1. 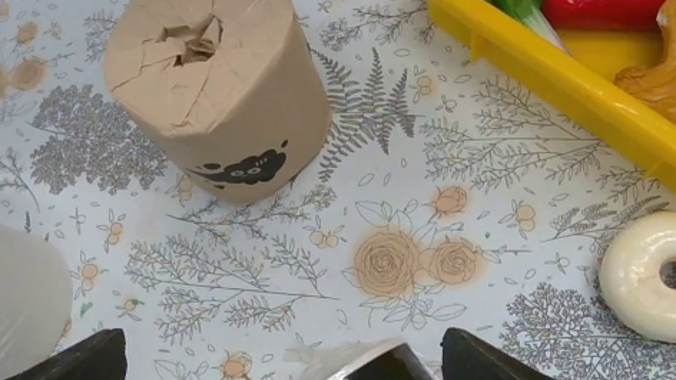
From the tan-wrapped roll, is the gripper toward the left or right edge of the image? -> Right
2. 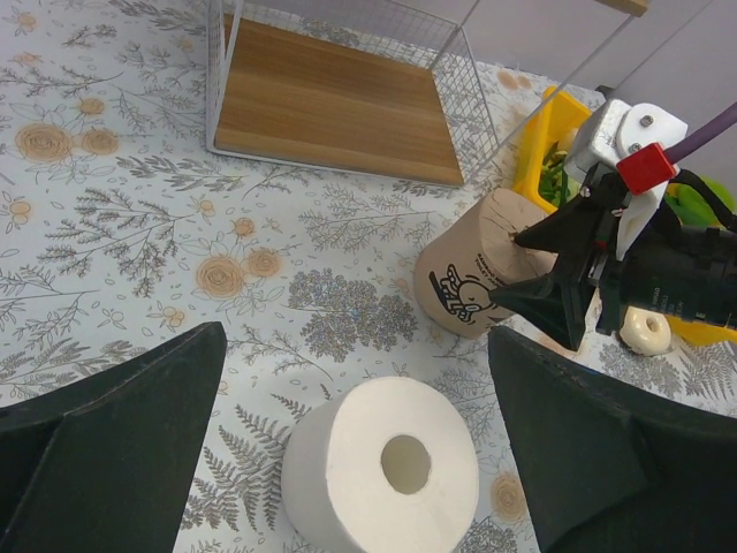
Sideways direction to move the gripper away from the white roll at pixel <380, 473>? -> Left
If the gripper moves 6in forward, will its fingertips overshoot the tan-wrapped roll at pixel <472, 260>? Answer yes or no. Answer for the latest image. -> No
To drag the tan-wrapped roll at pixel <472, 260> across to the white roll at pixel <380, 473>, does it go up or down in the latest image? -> Down
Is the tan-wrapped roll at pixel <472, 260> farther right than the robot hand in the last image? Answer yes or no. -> Yes
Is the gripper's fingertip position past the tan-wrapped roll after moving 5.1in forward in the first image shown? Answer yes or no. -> No
